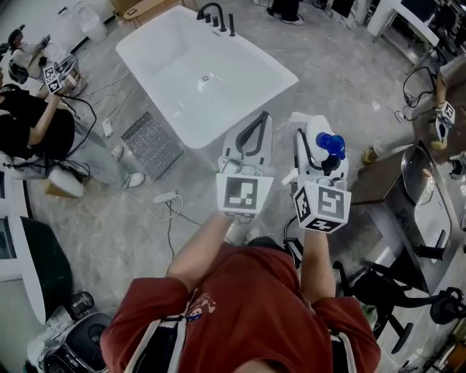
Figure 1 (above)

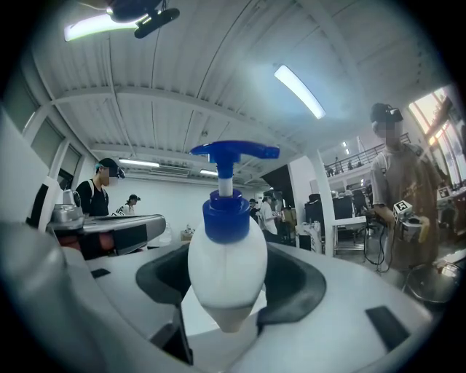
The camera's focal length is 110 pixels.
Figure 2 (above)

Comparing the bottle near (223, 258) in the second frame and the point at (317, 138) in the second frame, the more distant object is the point at (317, 138) in the second frame.
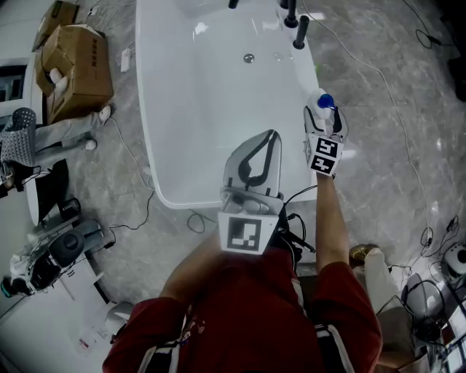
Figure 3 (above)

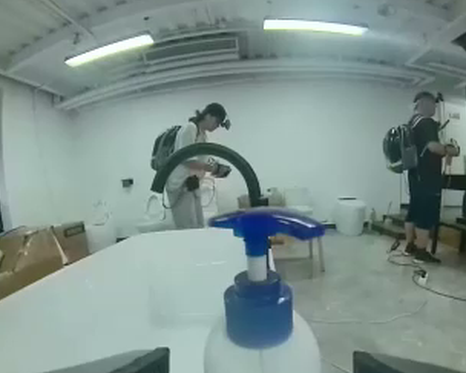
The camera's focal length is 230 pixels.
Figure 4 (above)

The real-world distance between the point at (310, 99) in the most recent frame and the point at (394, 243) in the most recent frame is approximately 2.4m.
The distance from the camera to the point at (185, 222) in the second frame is 3.7m.
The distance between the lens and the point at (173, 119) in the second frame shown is 1.7m.
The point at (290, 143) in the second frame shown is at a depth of 2.4m.
